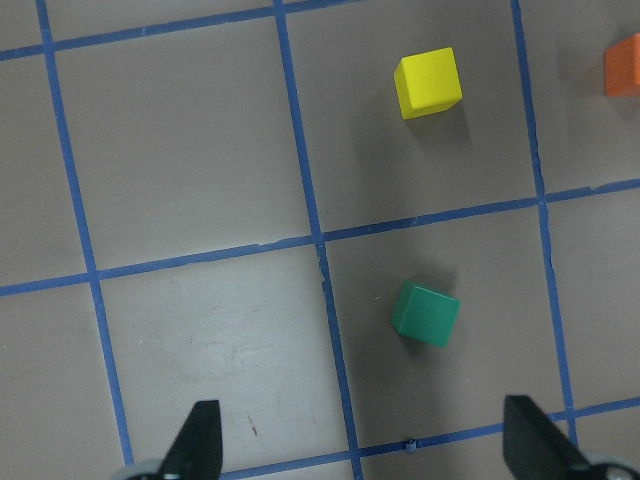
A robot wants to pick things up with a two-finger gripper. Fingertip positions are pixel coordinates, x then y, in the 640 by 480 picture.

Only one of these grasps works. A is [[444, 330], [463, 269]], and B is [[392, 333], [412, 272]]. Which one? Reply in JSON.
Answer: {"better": "B", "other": "finger_hits_object"}

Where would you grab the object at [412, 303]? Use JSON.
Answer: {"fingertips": [[420, 344], [432, 277]]}

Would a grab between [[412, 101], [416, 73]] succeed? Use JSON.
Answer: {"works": false, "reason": "too_narrow"}

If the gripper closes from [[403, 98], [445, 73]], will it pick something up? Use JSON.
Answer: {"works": false, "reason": "too_narrow"}

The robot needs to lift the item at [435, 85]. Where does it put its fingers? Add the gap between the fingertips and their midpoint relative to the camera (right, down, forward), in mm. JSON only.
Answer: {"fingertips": [[387, 106], [460, 66]], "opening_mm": 83, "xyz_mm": [99, -152, 460]}

